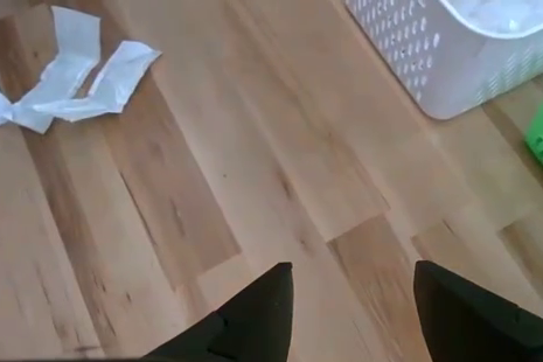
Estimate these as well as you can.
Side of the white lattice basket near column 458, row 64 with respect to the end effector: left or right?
Confirmed: right.

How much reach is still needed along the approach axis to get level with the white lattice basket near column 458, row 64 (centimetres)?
About 10.3 cm along the axis.

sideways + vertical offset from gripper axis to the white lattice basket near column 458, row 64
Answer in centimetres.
You'd move 5.5 cm right and 5.7 cm up.

